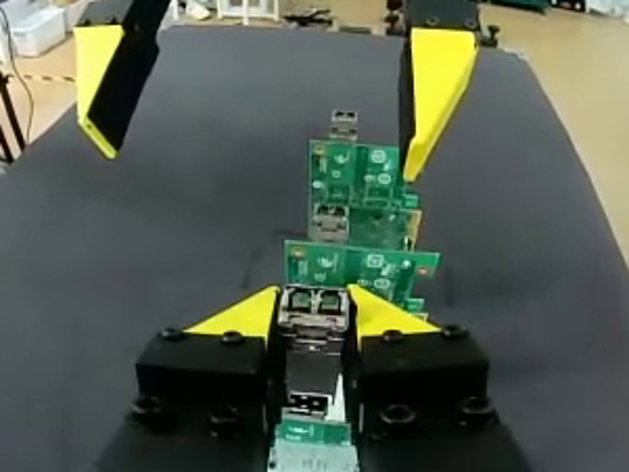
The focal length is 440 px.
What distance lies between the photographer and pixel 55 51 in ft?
8.042

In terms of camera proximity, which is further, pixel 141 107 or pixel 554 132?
pixel 141 107

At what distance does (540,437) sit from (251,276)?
0.250 m

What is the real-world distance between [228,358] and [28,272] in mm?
355

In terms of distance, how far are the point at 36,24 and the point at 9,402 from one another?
308.1 centimetres

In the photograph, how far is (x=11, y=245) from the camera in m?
0.361

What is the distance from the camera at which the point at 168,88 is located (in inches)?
22.68

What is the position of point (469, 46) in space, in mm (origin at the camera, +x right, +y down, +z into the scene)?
(42, -49, 105)

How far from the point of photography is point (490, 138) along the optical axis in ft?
1.606

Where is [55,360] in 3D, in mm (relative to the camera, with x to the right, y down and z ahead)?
(-193, 106, 287)

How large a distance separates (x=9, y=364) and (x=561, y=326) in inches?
16.86

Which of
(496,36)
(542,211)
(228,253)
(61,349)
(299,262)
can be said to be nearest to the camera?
(299,262)

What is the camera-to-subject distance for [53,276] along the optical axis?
0.342 metres

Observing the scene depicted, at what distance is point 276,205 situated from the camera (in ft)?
1.362

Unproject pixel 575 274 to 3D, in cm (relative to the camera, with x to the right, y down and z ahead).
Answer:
(22.8, 4.6, 34.4)

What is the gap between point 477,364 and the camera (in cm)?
7.6

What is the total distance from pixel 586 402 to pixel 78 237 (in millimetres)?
443

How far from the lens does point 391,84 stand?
580 mm

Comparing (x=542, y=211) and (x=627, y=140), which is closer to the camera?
(x=542, y=211)

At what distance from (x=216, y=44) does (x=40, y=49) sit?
102.65 inches

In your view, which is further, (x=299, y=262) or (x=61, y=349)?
(x=61, y=349)

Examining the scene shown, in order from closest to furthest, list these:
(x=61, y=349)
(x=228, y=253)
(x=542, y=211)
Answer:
(x=61, y=349) < (x=228, y=253) < (x=542, y=211)

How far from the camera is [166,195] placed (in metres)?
0.422
